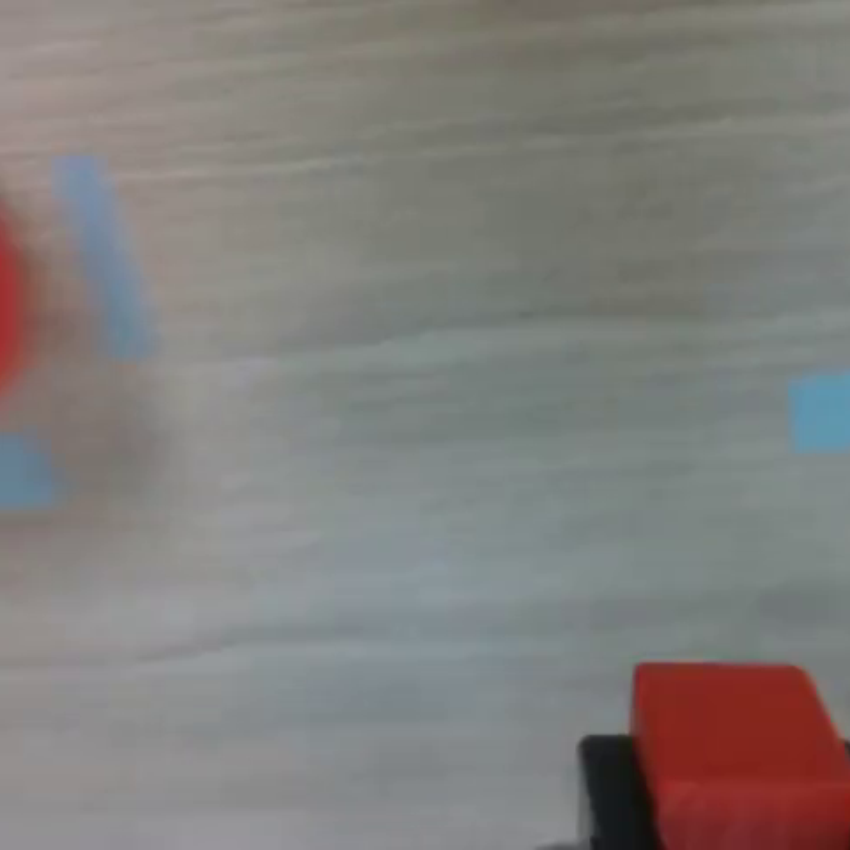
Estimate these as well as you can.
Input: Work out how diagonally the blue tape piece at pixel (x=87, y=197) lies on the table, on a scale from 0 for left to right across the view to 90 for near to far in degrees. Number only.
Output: 83
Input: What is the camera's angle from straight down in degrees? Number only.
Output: 28
